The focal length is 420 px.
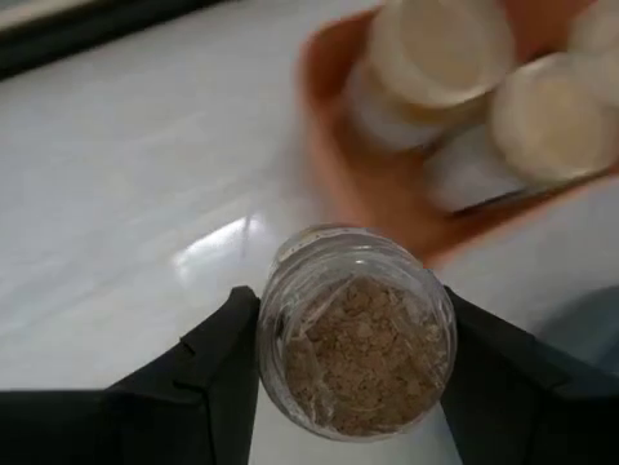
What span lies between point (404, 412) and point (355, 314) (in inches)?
0.84

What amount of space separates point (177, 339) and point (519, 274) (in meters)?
0.23

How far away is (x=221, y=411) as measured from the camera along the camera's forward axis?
0.06m

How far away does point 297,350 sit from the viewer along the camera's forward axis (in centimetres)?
8.0

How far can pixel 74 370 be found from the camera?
9.47 inches

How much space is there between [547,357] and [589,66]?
17.9 centimetres

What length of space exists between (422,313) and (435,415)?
22.7 centimetres

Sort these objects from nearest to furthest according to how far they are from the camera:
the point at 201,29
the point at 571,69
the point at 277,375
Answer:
the point at 277,375 < the point at 571,69 < the point at 201,29

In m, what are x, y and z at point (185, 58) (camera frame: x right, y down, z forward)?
(-0.084, -0.117, 0.280)

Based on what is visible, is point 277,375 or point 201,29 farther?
point 201,29

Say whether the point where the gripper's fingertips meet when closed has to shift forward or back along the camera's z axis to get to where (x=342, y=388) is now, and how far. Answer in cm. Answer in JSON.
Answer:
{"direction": "back", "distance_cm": 2.9}

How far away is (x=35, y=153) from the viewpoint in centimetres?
25.5

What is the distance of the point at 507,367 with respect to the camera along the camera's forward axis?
0.218ft

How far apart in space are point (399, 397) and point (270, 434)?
0.20 m

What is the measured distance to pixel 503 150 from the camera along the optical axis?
200 mm

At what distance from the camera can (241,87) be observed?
0.932 feet

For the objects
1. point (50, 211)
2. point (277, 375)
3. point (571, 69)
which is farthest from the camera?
point (50, 211)

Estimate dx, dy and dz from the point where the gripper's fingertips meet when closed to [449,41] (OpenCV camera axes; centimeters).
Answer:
(5.2, -10.2, 7.2)

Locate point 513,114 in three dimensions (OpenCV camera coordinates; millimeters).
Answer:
(90, -52, 185)

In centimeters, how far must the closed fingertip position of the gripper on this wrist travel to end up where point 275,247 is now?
16.5

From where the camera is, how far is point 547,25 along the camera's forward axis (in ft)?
0.94

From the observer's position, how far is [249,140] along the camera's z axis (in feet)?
0.92

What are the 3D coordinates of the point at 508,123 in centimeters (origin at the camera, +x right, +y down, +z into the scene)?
(8.9, -4.9, 18.8)

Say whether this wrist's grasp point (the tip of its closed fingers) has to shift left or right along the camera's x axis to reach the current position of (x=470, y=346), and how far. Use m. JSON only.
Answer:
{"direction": "right", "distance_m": 0.022}

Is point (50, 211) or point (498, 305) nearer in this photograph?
point (50, 211)

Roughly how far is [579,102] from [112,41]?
27.5cm

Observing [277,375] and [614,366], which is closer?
[277,375]
